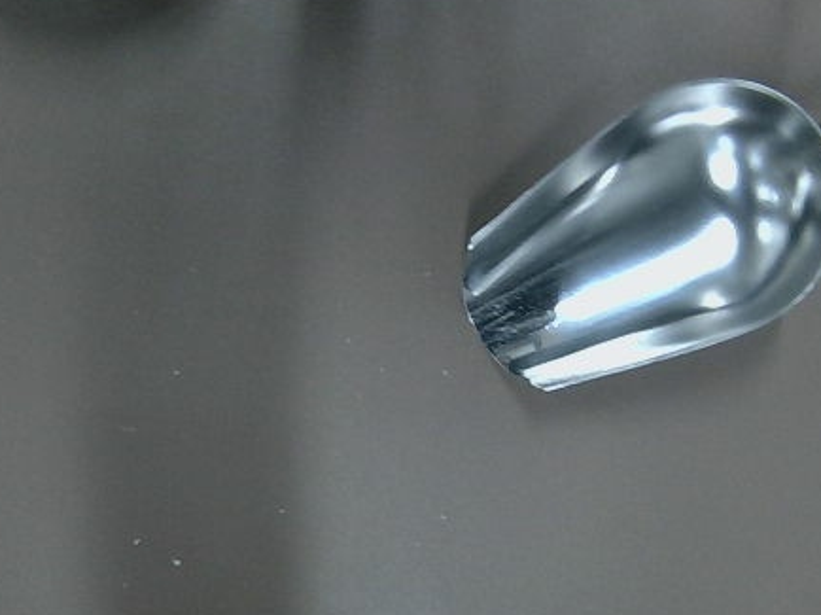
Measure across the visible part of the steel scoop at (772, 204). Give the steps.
True size ≈ 8.7 cm
Edges: (689, 83), (820, 272)
Apparent size = √((820 − 689)² + (272 − 83)²) = 230 px
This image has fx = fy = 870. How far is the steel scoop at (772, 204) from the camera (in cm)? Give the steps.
Distance = focal length × true size ÷ apparent size = 870 × 8.7 ÷ 230 = 32.9 cm
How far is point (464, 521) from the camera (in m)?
0.378
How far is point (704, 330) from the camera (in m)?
0.344
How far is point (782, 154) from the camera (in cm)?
33.3
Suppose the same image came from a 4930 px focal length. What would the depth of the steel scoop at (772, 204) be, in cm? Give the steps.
Distance = focal length × true size ÷ apparent size = 4930 × 8.7 ÷ 230 = 186.5 cm
